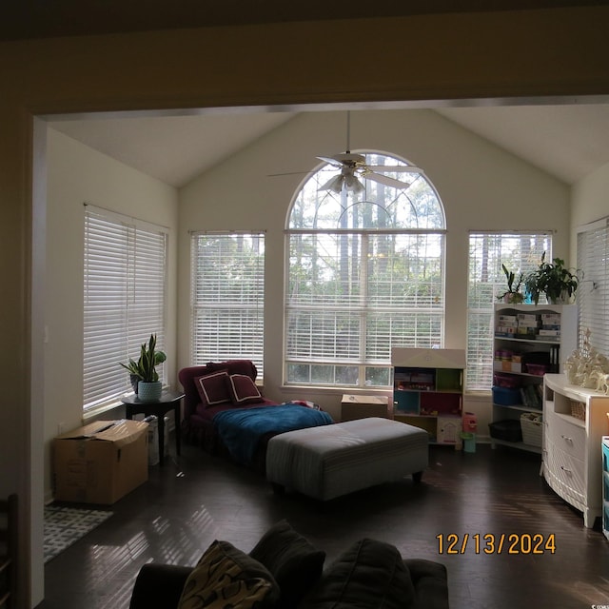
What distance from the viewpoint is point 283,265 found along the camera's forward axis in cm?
625

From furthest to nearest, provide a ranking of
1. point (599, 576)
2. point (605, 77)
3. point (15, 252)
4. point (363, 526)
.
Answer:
1. point (363, 526)
2. point (599, 576)
3. point (15, 252)
4. point (605, 77)

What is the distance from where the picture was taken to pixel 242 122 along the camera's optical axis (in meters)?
5.58

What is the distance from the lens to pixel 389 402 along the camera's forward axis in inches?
233

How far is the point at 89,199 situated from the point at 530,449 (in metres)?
4.95

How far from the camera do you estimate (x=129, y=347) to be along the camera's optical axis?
5.31 metres

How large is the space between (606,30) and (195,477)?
428 cm

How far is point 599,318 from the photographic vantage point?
4930 mm

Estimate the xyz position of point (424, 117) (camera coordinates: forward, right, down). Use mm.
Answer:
(5973, 1407, -2186)

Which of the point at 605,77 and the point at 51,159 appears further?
the point at 51,159

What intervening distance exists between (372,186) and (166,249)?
102 inches

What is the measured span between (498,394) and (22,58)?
5111mm

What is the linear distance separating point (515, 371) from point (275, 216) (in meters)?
3.26

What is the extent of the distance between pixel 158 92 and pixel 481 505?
370cm

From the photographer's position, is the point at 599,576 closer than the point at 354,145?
Yes

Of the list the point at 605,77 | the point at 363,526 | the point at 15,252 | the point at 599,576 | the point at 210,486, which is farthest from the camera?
the point at 210,486

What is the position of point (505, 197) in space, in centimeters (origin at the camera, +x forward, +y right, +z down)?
(584, 230, -122)

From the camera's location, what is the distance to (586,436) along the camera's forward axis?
3707 mm

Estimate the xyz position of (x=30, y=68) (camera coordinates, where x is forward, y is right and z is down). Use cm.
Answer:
(248, -133, -114)

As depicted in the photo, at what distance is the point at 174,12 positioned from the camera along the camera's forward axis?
219 cm

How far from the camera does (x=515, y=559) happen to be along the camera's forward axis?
10.6 ft

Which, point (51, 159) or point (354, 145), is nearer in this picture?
point (51, 159)

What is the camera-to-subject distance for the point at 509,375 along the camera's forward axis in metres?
5.63
